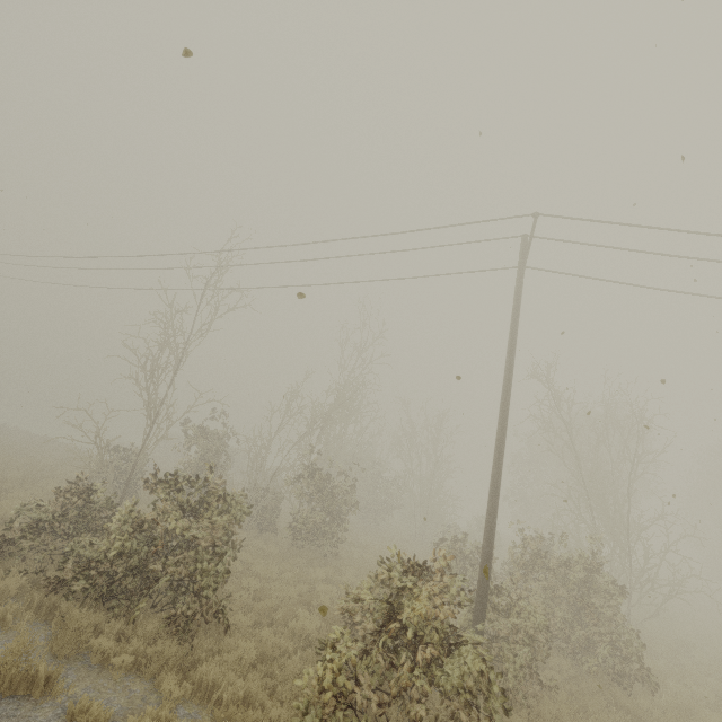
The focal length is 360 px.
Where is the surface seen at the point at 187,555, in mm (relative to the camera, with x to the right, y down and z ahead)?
(-3916, 4401, 8164)

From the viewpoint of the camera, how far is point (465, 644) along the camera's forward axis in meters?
5.48

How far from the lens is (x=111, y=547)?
819 cm

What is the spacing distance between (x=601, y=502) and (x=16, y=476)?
85.4 feet

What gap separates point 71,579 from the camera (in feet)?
24.0

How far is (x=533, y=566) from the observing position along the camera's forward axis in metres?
11.6

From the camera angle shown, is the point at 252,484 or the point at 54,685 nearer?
the point at 54,685

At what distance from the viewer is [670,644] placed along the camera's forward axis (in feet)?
44.8

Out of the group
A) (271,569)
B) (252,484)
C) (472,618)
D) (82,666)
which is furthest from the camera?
(252,484)

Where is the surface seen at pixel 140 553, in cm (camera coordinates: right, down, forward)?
(-517, 451, 847)

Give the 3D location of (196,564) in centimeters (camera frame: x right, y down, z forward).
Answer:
(-365, 453, 802)

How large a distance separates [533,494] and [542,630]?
27974 mm

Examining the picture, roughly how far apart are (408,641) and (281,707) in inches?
101

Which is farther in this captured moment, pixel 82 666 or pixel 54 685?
pixel 82 666

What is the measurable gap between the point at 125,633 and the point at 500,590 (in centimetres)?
853

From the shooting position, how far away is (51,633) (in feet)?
22.8

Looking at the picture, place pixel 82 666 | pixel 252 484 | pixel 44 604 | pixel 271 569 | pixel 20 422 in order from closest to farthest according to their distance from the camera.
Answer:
pixel 82 666 → pixel 44 604 → pixel 271 569 → pixel 252 484 → pixel 20 422

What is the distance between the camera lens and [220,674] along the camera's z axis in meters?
6.61

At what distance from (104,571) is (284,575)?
18.9ft

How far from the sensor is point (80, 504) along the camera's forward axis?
927 cm

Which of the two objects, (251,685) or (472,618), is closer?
(251,685)

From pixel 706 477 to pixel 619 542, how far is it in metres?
30.3

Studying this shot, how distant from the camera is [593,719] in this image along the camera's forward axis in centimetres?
771
